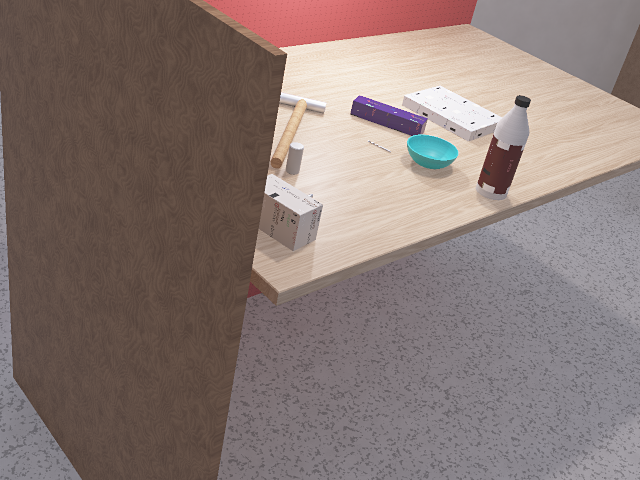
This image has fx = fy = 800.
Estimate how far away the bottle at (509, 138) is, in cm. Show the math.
True size ≈ 22.6 cm
Opposite edges: (489, 198), (524, 96)
Size in pixels = √((524 - 489)² + (198 - 96)²) = 108 px
Depth = focal length · true size / size in pixels = 800 · 22.6 / 108 = 167.4 cm
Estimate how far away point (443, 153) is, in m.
1.787
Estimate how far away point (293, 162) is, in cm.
159.9
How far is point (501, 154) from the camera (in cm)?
162.7
